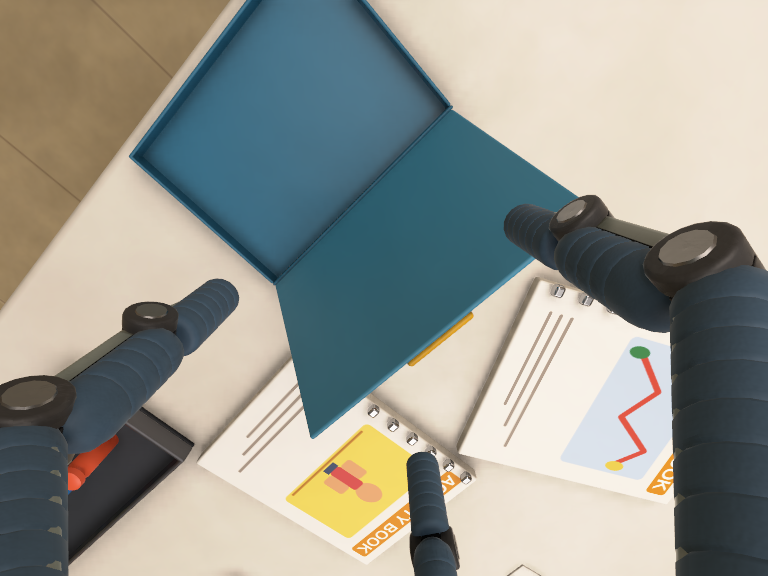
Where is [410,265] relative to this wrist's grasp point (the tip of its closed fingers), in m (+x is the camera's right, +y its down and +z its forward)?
(0.016, -0.037, 0.091)

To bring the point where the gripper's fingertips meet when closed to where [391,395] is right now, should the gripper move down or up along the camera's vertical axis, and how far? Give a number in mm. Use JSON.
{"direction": "down", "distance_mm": 98}

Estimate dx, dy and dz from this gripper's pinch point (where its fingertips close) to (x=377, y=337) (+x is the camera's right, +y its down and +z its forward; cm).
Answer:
(-0.6, 1.1, 8.2)

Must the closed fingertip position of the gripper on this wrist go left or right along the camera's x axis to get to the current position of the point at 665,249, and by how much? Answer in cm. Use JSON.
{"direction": "right", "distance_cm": 5.0}

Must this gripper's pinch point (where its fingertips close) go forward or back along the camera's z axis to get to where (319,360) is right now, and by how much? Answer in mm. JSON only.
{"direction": "forward", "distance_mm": 107}

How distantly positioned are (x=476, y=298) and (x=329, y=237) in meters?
0.161

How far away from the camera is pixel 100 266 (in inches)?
14.57

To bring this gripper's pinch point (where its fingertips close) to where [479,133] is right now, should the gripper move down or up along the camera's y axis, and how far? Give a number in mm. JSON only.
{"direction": "up", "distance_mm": 131}

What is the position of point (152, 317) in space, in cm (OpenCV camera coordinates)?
(-6.9, 0.9, 11.4)

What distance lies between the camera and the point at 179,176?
336mm

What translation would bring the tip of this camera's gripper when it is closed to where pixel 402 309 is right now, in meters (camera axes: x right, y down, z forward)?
(0.010, -0.008, 0.079)

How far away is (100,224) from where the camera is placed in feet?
1.166

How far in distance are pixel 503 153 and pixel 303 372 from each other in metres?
0.204

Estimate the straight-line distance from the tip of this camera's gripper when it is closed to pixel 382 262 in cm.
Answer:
11.7

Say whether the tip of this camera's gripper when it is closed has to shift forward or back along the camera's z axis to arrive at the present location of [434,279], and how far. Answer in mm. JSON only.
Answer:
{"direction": "forward", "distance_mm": 73}

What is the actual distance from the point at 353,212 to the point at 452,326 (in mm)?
151

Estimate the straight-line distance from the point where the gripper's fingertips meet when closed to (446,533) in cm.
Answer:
8.2

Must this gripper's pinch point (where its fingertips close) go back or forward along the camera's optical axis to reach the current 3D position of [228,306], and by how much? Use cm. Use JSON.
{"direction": "back", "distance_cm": 1.8}

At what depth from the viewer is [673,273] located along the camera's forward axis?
6.5 cm

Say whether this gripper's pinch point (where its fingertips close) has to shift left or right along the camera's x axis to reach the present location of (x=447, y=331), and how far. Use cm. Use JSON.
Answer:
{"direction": "right", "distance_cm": 3.5}
